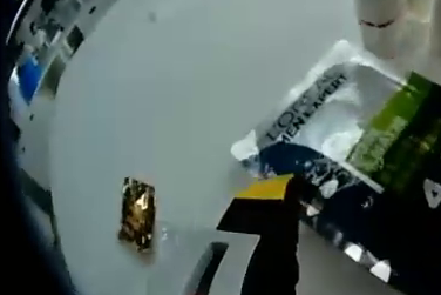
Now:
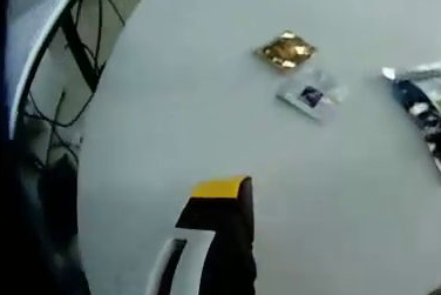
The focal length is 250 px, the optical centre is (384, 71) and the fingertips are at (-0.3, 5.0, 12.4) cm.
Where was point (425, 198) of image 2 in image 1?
out of view
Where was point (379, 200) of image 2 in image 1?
out of view
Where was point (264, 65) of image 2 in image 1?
[133, 255]
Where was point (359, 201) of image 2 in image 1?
out of view
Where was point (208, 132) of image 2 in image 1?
out of view
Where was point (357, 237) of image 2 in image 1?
out of view
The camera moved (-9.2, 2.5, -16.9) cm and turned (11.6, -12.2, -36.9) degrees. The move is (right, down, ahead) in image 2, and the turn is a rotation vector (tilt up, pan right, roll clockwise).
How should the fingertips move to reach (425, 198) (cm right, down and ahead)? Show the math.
In image 1: out of view, so can't triangulate
Depth ≈ 20.2 cm
Right of the camera ≈ 3.7 cm
Down from the camera ≈ 11.3 cm
From the fingertips = (right, down, depth) − fingertips = (3.7, 11.3, 20.2) − (-0.3, 5.0, 12.4) = (4.0, 6.3, 7.8) cm
Is that point where the fingertips would close? no
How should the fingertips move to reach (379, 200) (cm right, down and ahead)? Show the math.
In image 1: out of view, so can't triangulate
Depth ≈ 19.2 cm
Right of the camera ≈ -0.4 cm
Down from the camera ≈ 10.9 cm
From the fingertips = (right, down, depth) − fingertips = (-0.4, 10.9, 19.2) − (-0.3, 5.0, 12.4) = (-0.1, 5.9, 6.8) cm
Is that point where the fingertips would close? no
